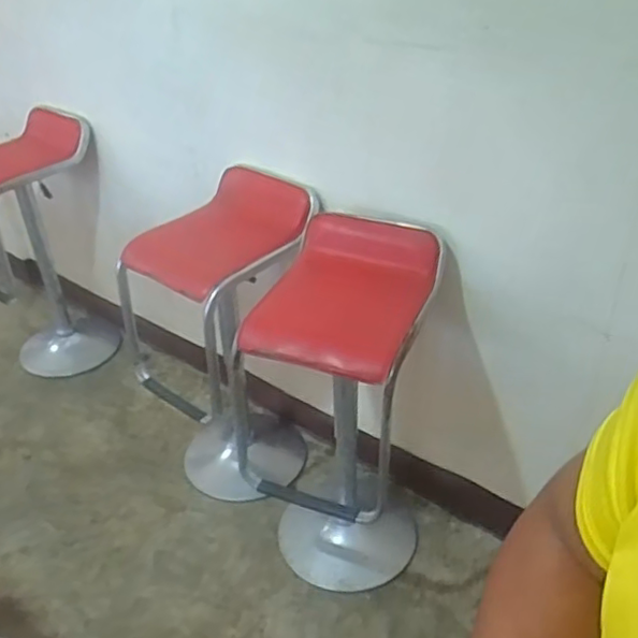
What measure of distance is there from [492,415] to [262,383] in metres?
0.72

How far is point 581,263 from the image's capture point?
1.56 metres

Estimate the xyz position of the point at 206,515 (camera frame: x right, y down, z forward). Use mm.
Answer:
(-316, 552, 1876)

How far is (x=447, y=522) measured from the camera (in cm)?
182.1

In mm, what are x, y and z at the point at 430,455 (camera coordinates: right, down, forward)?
(344, 424, 2071)

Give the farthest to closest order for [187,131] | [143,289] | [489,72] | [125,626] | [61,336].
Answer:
1. [61,336]
2. [143,289]
3. [187,131]
4. [125,626]
5. [489,72]

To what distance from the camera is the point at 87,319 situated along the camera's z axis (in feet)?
9.18

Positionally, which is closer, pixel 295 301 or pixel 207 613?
pixel 295 301

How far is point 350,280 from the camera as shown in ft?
4.90

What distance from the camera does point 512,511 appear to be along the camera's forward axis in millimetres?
1735

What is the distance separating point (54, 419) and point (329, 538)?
1011 mm

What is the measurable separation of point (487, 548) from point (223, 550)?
70.6cm

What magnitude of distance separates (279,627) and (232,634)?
0.367 feet

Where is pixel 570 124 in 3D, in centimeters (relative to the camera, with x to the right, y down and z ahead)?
(55.6, -42.9, 150.4)

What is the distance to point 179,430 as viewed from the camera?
7.168ft

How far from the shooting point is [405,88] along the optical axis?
5.062 feet

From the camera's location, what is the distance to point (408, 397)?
2.00m

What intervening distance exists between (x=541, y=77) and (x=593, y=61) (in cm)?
10.0

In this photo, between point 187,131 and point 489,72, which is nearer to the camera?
point 489,72

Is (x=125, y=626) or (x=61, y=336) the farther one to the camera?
(x=61, y=336)

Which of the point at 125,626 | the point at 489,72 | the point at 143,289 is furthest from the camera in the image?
the point at 143,289

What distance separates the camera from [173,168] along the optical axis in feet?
6.66

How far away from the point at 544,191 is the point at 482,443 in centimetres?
88.9
